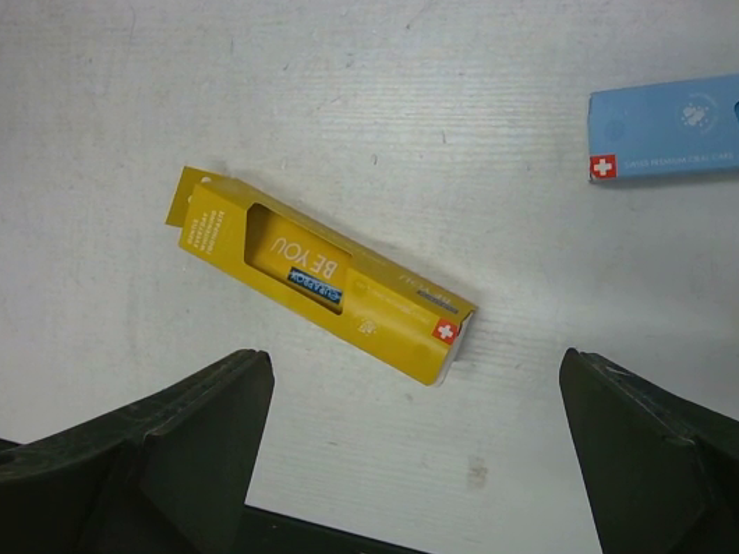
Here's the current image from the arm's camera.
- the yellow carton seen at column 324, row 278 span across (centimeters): 4.8
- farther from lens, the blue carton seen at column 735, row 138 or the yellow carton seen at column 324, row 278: yellow carton
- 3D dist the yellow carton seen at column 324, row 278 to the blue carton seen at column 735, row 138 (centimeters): 19.4
